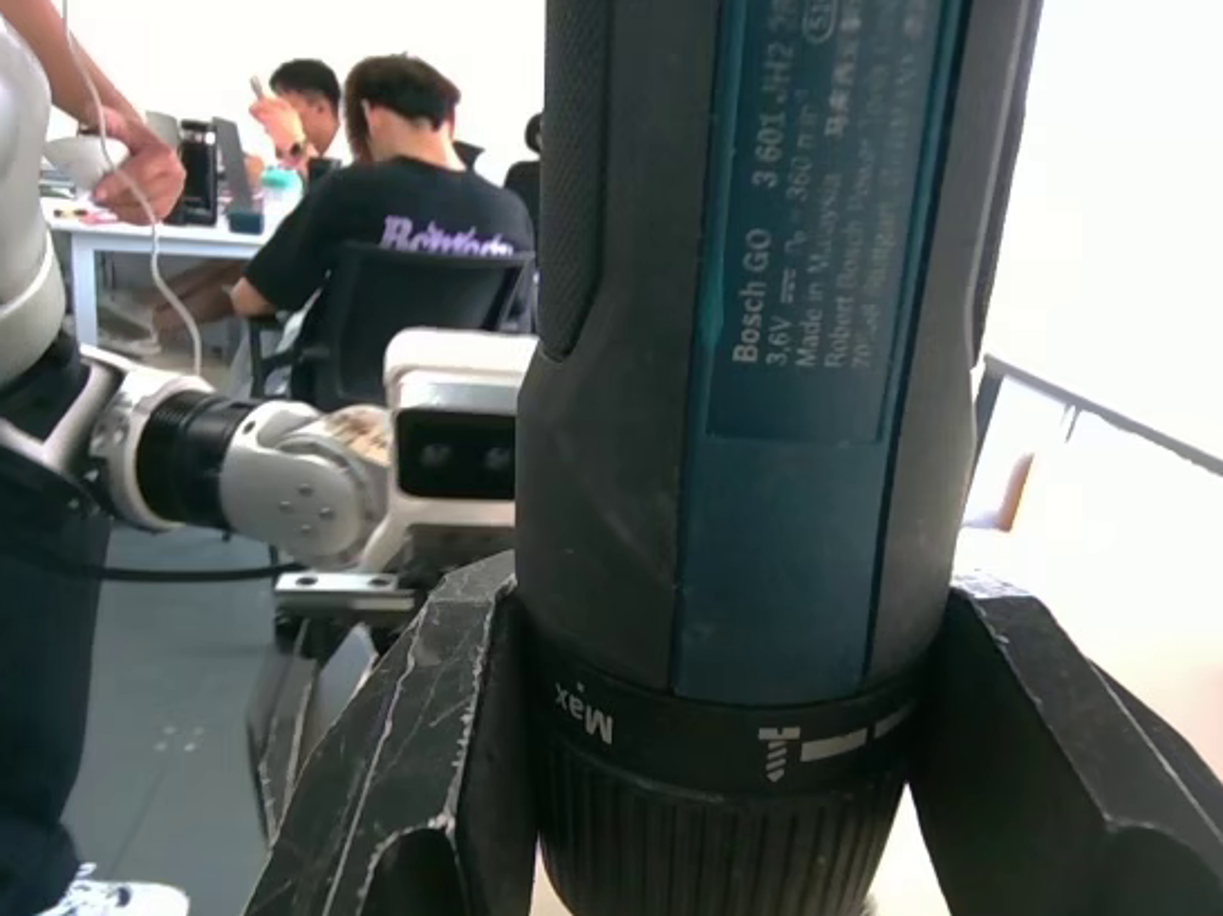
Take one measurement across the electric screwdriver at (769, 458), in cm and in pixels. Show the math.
Real size ≈ 3.6 cm
Opposite edges: (518, 441), (967, 472)
Size in the image = √((967 − 518)² + (472 − 441)²) = 450 px
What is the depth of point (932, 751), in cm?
8.1
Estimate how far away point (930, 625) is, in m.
0.075
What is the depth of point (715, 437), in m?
0.063
